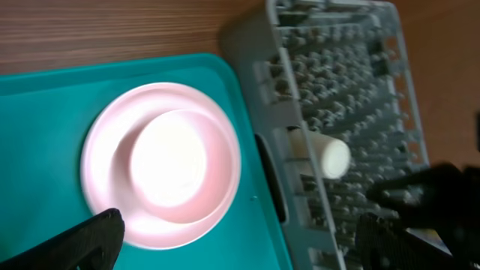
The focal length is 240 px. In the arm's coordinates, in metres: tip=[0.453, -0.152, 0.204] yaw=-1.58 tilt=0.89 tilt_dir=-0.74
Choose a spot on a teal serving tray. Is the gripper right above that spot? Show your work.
Teal serving tray: at (54, 101)
Where the gripper would land: (115, 192)
Error right in the image ≈ -0.059 m
Error up in the image ≈ 0.085 m
Image right, in the arm's axes = (cos(yaw), sin(yaw)) = (cos(-1.58), sin(-1.58)) = (-0.009, -1.000)
Image up, in the arm's axes = (-sin(yaw), cos(yaw)) = (1.000, -0.009)
Move = error right · image right + error up · image up = -0.059 · (-0.009, -1.000) + 0.085 · (1.000, -0.009) = (0.086, 0.058) m
Goal = tip + move = (0.453, -0.152) + (0.086, 0.058) = (0.539, -0.094) m
Distance to move = √(0.086² + 0.058²) = 0.104 m
Lined up (within 0.02 m)? 0.104 ≥ 0.02, so no
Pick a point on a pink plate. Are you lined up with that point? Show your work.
Pink plate: at (169, 220)
Where the gripper would land: (115, 192)
Error right in the image ≈ 0.052 m
Error up in the image ≈ -0.031 m
Image right, in the arm's axes = (cos(yaw), sin(yaw)) = (cos(-1.58), sin(-1.58)) = (-0.009, -1.000)
Image up, in the arm's axes = (-sin(yaw), cos(yaw)) = (1.000, -0.009)
Move = error right · image right + error up · image up = 0.052 · (-0.009, -1.000) + (-0.031) · (1.000, -0.009) = (-0.031, -0.052) m
Goal = tip + move = (0.453, -0.152) + (-0.031, -0.052) = (0.422, -0.204) m
Distance to move = √((-0.031)² + (-0.052)²) = 0.061 m
Lined up (within 0.02 m)? 0.061 ≥ 0.02, so no
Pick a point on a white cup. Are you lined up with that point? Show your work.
White cup: at (332, 150)
Where the gripper would land: (115, 192)
Error right in the image ≈ 0.248 m
Error up in the image ≈ 0.053 m
Image right, in the arm's axes = (cos(yaw), sin(yaw)) = (cos(-1.58), sin(-1.58)) = (-0.009, -1.000)
Image up, in the arm's axes = (-sin(yaw), cos(yaw)) = (1.000, -0.009)
Move = error right · image right + error up · image up = 0.248 · (-0.009, -1.000) + 0.053 · (1.000, -0.009) = (0.051, -0.248) m
Goal = tip + move = (0.453, -0.152) + (0.051, -0.248) = (0.504, -0.400) m
Distance to move = √(0.051² + (-0.248)²) = 0.253 m
Lined up (within 0.02 m)? 0.253 ≥ 0.02, so no
